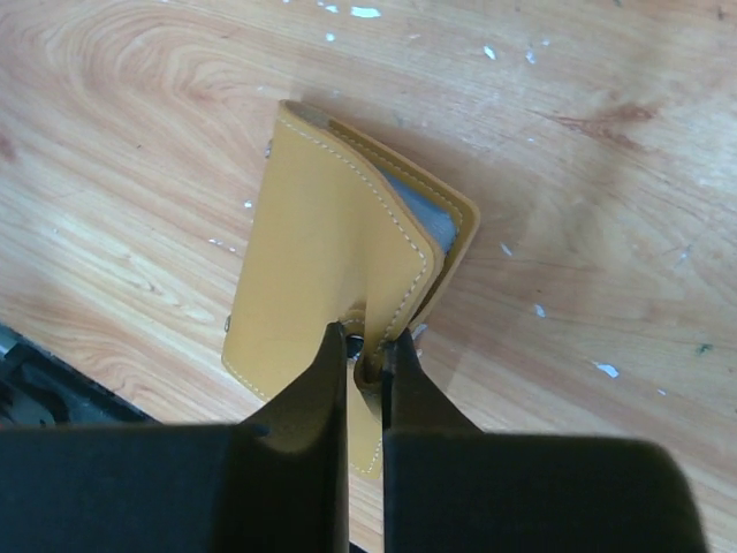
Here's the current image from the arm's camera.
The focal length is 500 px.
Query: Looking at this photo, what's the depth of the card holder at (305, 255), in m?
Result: About 0.152 metres.
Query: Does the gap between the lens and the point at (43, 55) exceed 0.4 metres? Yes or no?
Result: No.
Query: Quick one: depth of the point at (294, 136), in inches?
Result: About 5.6 inches.
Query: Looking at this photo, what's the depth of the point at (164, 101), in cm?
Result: About 18.5 centimetres.
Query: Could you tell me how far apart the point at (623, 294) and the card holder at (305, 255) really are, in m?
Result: About 0.092 metres.
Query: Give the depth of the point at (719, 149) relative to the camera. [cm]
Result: About 11.2 centimetres.
